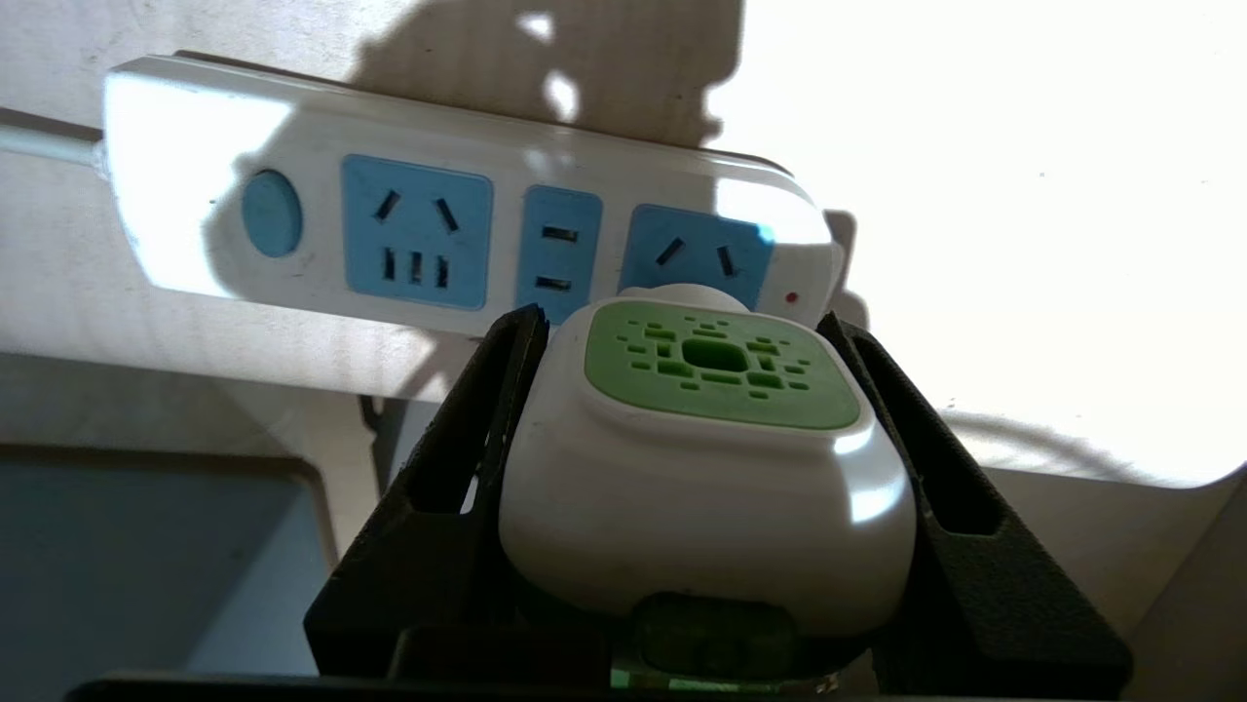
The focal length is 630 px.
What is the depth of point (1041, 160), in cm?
14.2
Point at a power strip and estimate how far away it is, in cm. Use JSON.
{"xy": [438, 233], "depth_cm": 13.3}
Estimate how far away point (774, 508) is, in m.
0.070
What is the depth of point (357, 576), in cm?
6.8
